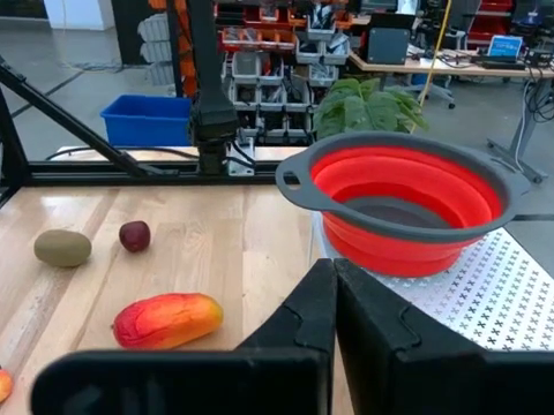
Q1. For the spot at pixel (259, 19) and the spot at pixel (508, 257), which is farther from the camera?
A1. the spot at pixel (259, 19)

Q2. How far is the spot at pixel (365, 172) from where the picture was taken? [centimetres] Roughly is fine.
A2. 43 centimetres

Q3. depth of the spot at pixel (237, 371)
[centimetres] Roughly is fine.
A3. 3 centimetres

